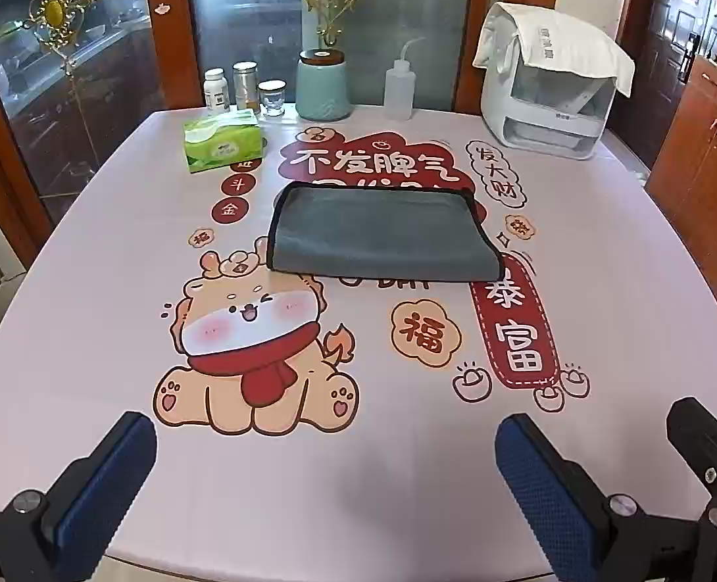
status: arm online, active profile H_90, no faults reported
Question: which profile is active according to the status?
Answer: H_90

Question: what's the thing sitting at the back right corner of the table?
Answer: it's a white, boxy container with a white cloth draped over the top.

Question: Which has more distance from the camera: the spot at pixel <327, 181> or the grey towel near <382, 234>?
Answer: spot at pixel <327, 181>

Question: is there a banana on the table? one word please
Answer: no

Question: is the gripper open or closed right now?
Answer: it's open

